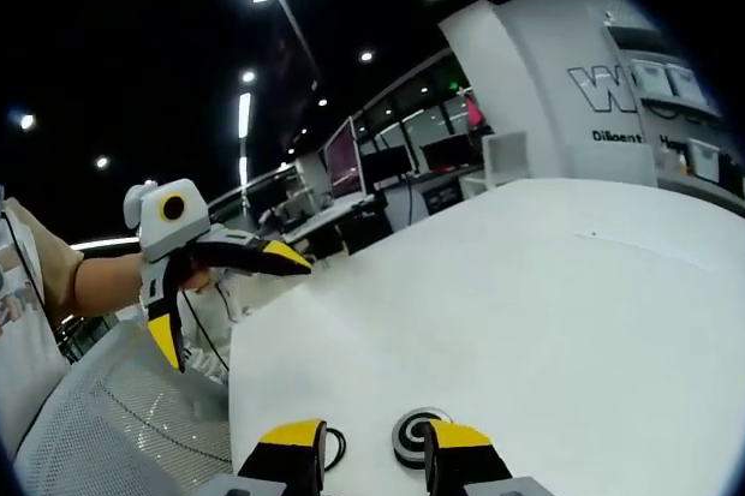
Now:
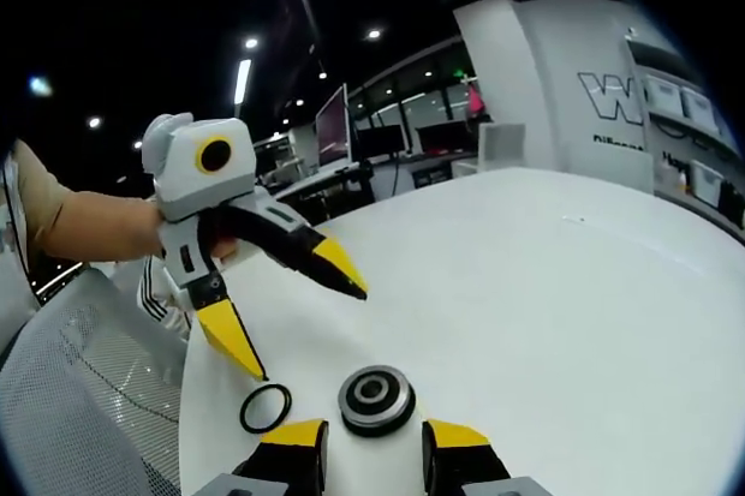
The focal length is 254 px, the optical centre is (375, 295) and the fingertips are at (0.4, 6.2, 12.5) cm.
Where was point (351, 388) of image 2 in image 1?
[403, 428]
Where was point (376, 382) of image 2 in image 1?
[423, 422]
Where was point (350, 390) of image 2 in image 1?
[402, 430]
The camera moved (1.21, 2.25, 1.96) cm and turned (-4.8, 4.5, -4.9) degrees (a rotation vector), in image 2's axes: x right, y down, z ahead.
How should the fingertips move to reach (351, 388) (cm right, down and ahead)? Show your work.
Same point in image 1: (403, 428)
Lens distortion: too large to triangulate
Depth by eye ≈ 14.1 cm
Right of the camera ≈ -1.4 cm
Down from the camera ≈ 5.4 cm
From the fingertips = (right, down, depth) - fingertips = (-1.4, 5.4, 14.1) - (0.4, 6.2, 12.5) = (-1.8, -0.8, 1.6) cm
Is that point where the fingertips would close? no
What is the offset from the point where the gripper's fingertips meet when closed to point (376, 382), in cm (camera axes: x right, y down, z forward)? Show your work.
Same point in image 1: (423, 422)
Lens distortion: too large to triangulate
Depth by eye ≈ 13.9 cm
Right of the camera ≈ 0.1 cm
Down from the camera ≈ 5.0 cm
From the fingertips = (right, down, depth) - fingertips = (0.1, 5.0, 13.9) - (0.4, 6.2, 12.5) = (-0.3, -1.2, 1.4) cm
Is that point where the fingertips would close? maybe
